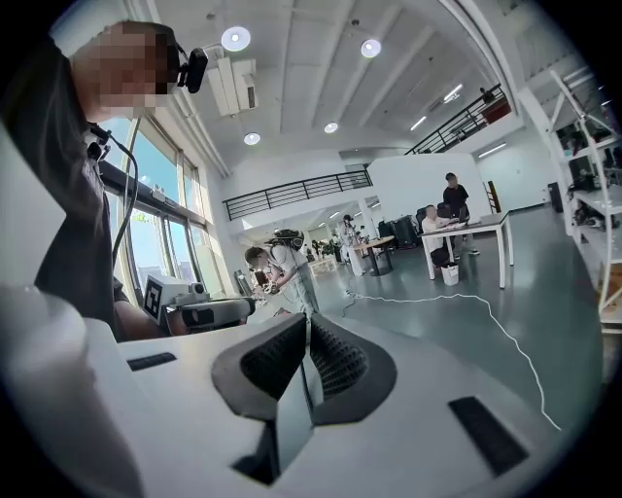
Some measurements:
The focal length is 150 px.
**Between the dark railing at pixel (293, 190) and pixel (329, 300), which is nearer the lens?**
Pixel (329, 300) is the nearer one.

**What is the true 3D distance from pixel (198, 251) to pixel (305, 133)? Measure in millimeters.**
About 6258 millimeters, straight-line.

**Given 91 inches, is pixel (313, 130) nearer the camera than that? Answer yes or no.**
no

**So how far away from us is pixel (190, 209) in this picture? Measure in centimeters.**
Around 321.0 centimeters.

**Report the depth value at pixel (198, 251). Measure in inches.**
120.9 inches.

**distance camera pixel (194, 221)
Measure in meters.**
Maybe 3.035 meters.

